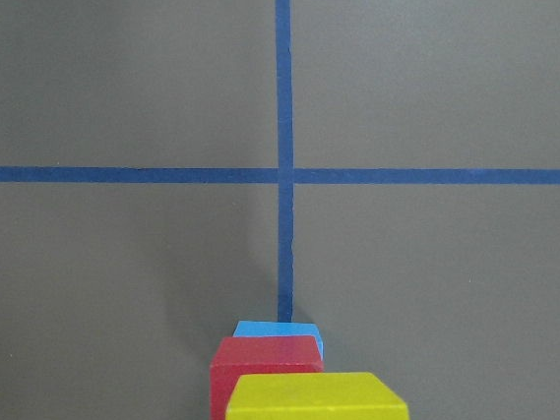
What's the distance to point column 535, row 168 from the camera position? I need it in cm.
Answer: 29.9
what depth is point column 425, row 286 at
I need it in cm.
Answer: 29.6
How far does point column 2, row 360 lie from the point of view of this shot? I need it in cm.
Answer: 29.2
